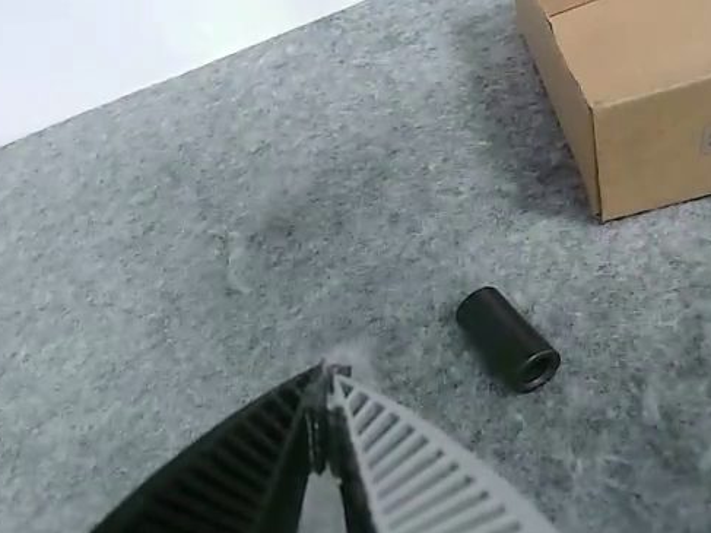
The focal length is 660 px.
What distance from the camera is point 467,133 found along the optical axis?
0.30 meters

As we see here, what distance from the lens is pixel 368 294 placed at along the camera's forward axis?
0.834 feet

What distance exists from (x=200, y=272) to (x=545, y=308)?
0.506ft

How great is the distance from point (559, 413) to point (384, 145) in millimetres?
161

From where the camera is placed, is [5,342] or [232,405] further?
[5,342]

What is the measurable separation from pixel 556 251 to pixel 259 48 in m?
0.27

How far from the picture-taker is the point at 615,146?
209mm

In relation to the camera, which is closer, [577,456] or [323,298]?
[577,456]

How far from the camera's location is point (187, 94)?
41.4 centimetres

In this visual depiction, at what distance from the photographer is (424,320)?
0.776 ft

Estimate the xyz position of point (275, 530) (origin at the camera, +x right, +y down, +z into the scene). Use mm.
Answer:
(-12, 39, 97)

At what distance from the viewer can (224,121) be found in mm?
377

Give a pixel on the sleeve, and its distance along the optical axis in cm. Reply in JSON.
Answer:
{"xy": [510, 342], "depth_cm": 20.2}

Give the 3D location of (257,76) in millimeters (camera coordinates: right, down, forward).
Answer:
(-59, -114, 398)

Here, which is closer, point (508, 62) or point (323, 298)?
point (323, 298)

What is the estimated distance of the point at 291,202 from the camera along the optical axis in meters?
0.31

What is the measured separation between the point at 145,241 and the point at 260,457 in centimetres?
24.4

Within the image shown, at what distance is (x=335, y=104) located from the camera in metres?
0.35
